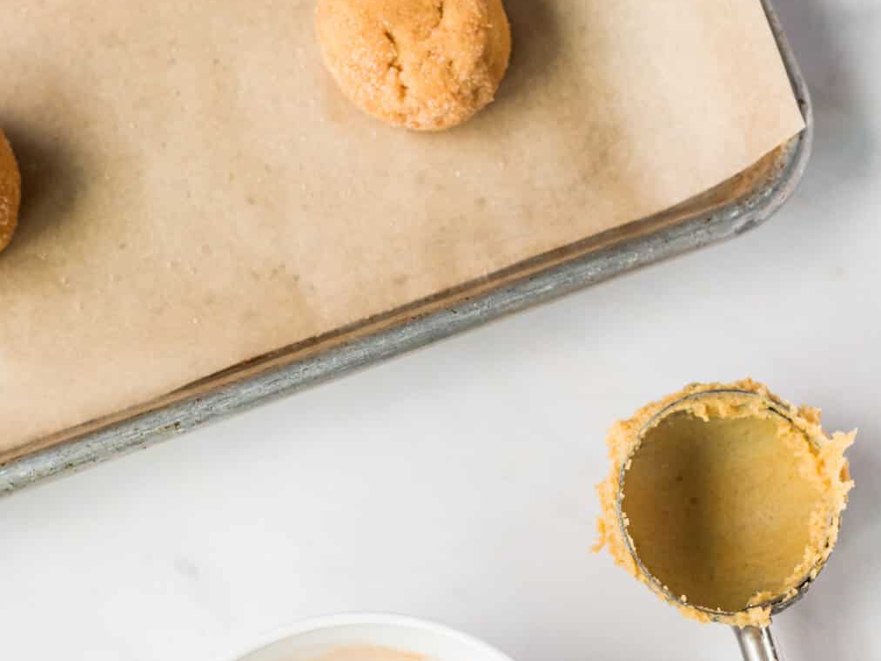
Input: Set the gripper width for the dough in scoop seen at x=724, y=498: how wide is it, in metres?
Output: 0.048
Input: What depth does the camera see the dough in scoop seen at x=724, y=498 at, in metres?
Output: 0.369
